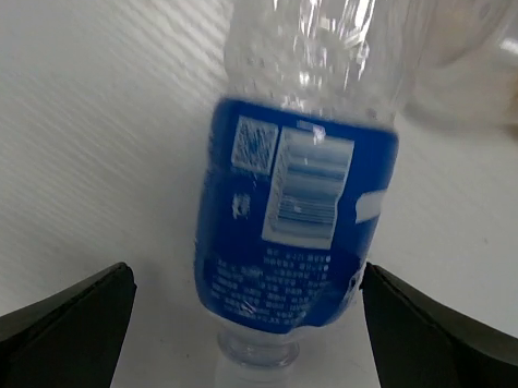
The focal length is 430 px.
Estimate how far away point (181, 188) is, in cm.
18.1
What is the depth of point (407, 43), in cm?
17.7
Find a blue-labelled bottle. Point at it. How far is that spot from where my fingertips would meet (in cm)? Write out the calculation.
Where the fingertips would meet: pixel (247, 273), depth ≈ 14.9 cm
Blue-labelled bottle: pixel (326, 38), depth ≈ 17.3 cm
Forward = object depth - fingertip depth = 17.3 - 14.9 = 2.4 cm
Right of the fingertips ≈ 3.1 cm
Down from the fingertips ≈ -9.3 cm
Straight-line distance = √(forward² + right² + down²) = √(2.4² + 3.1² + (-9.3)²) = 10.1 cm
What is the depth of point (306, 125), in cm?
12.3
